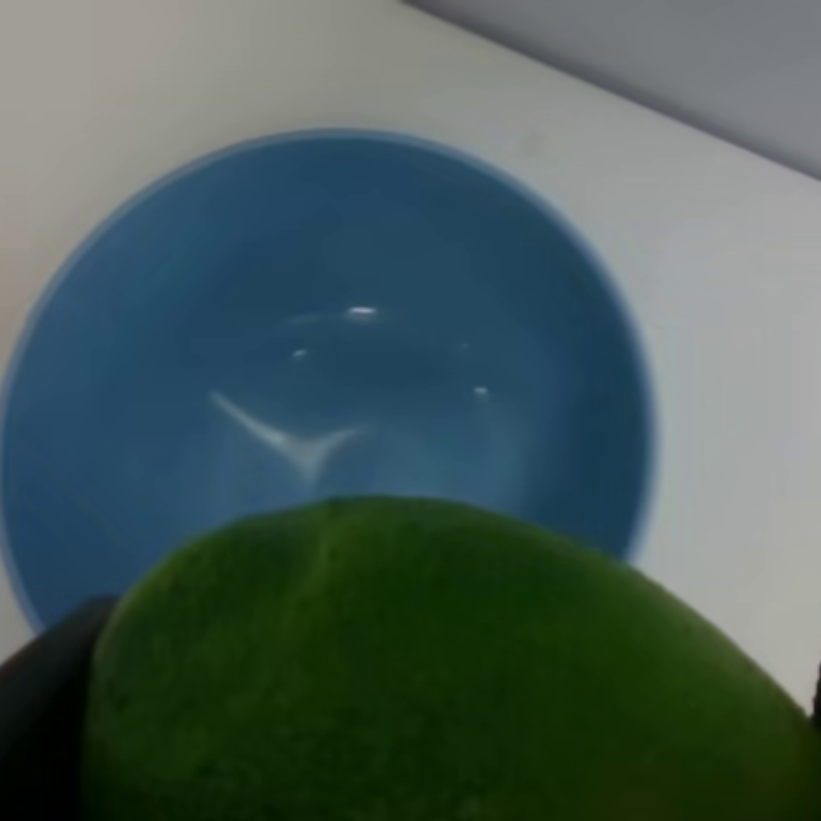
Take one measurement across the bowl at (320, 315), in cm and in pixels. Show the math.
True size: about 19.0 cm
Edges: (0, 400), (626, 323)
Size in the image = sqrt((626 - 0)^2 + (400 - 323)^2) = 631 px
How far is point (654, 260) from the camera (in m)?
0.413
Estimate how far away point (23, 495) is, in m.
0.317
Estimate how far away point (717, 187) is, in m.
0.420
